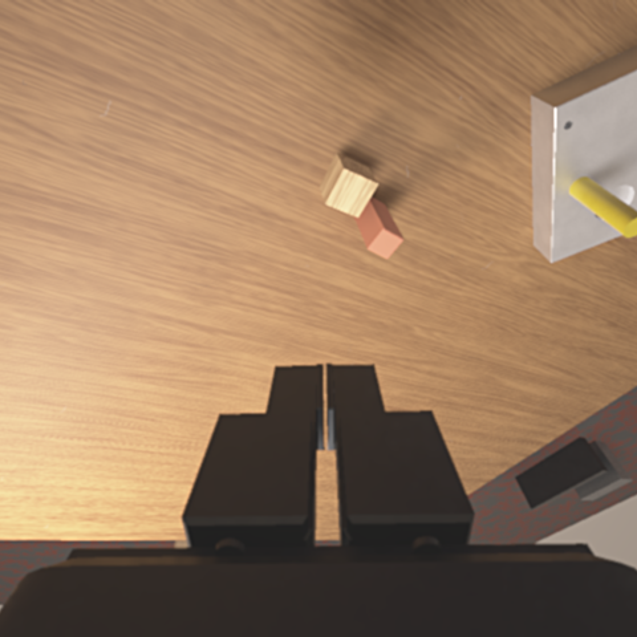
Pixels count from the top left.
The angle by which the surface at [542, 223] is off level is 90 degrees.
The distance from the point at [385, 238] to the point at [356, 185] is 4.1cm.
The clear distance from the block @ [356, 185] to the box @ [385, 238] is 0.8cm.
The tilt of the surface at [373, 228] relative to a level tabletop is 89 degrees.
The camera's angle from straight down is 45 degrees.
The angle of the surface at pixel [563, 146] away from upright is 90 degrees.
